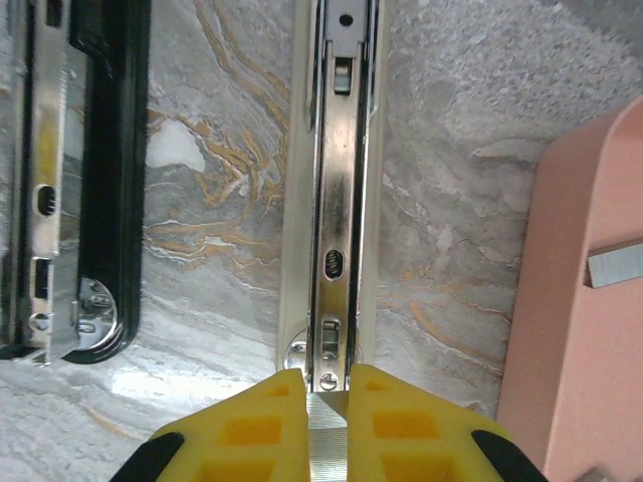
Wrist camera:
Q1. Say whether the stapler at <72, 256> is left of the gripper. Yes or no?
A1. yes

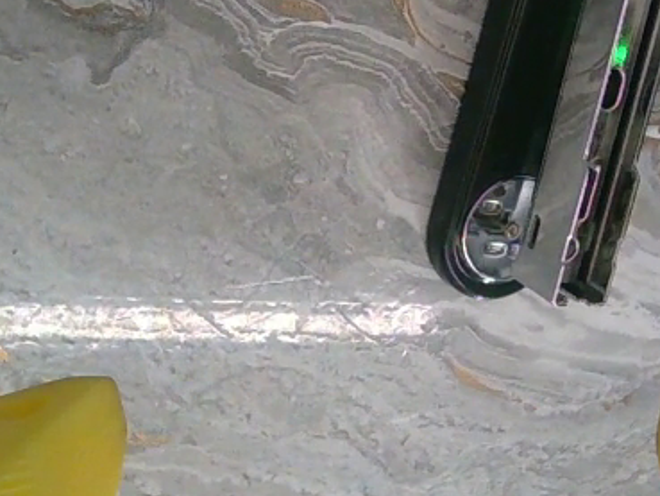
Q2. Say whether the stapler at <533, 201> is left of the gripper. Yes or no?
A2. no

